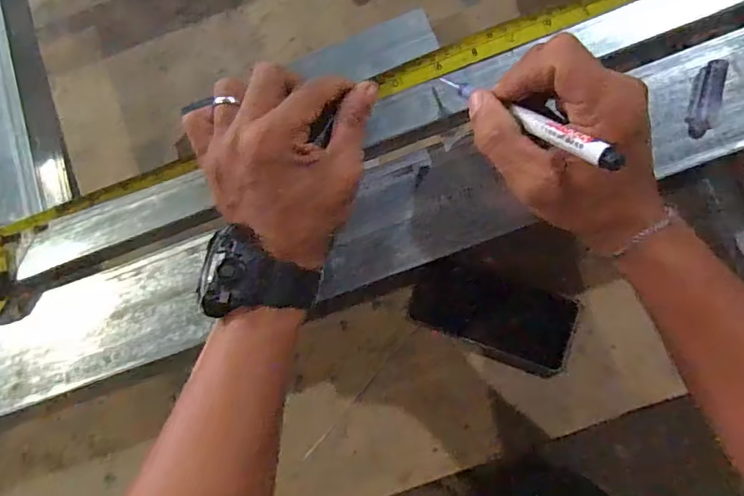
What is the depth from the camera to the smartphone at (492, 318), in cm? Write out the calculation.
Opposite edges: (414, 284), (570, 343)
Real size across the view ≈ 17.2 cm
Apparent size = sqrt((570 - 414)^2 + (343 - 284)^2) = 167 px
Focal length ≈ 500 px
Distance from the camera = focal length * real size / apparent size = 500 * 17.2 / 167 = 51.5 cm
